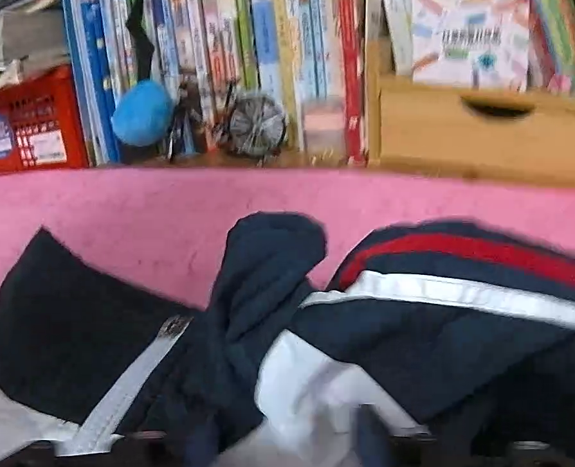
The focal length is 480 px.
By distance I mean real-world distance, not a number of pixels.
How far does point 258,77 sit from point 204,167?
12.0 cm

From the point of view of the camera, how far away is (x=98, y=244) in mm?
369

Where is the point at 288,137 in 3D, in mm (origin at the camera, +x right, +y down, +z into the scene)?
(1, -107, 532)

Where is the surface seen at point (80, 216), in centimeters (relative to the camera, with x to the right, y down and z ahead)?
(-19.6, -2.1, 43.0)

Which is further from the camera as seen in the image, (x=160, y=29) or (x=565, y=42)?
(x=160, y=29)

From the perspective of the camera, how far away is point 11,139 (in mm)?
611

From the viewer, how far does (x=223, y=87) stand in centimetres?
53.7

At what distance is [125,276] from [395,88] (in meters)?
0.30

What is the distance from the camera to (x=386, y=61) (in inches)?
17.72

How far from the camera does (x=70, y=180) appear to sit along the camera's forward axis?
52.9 centimetres

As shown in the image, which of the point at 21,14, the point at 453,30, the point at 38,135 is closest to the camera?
the point at 453,30

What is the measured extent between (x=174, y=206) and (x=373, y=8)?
0.28 m

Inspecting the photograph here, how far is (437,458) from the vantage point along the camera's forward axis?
0.264 feet

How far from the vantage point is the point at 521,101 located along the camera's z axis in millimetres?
400

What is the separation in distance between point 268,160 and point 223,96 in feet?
0.32

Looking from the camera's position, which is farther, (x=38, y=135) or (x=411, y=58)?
(x=38, y=135)

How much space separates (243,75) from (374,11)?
0.17 m

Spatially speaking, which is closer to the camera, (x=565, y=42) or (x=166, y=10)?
(x=565, y=42)

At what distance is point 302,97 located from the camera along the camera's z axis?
52.1 cm

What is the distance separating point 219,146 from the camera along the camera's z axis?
1.809 ft

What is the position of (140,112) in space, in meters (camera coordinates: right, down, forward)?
(-0.163, -0.140, 0.513)

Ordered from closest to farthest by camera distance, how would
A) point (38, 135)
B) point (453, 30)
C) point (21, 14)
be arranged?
1. point (453, 30)
2. point (21, 14)
3. point (38, 135)

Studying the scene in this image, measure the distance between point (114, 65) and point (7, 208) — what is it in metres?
0.21
